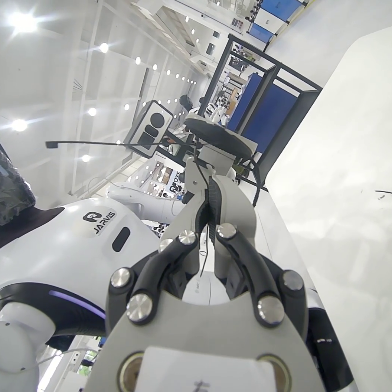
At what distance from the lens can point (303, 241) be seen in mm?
427

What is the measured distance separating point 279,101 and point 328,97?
0.95 m

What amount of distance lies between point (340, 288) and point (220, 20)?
665.9cm

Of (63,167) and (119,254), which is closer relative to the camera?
(119,254)

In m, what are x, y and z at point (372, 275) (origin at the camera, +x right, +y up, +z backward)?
(0.277, -0.125, -0.262)

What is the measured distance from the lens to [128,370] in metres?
0.05

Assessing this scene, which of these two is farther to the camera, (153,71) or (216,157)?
(153,71)

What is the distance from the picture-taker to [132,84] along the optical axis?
16.727 feet

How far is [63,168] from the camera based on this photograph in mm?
4259

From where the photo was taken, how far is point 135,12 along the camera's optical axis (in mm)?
3941

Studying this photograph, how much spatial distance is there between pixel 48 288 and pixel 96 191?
6069mm

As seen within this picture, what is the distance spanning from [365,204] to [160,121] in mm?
391

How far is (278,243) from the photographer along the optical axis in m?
1.47

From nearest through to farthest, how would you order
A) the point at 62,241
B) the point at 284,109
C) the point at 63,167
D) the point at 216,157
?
the point at 216,157 < the point at 62,241 < the point at 284,109 < the point at 63,167

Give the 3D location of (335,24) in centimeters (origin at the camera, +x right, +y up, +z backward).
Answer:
(173.0, 211.9, -190.5)

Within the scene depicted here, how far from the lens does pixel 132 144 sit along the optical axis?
22.2 centimetres

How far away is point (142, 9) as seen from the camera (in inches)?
153.80
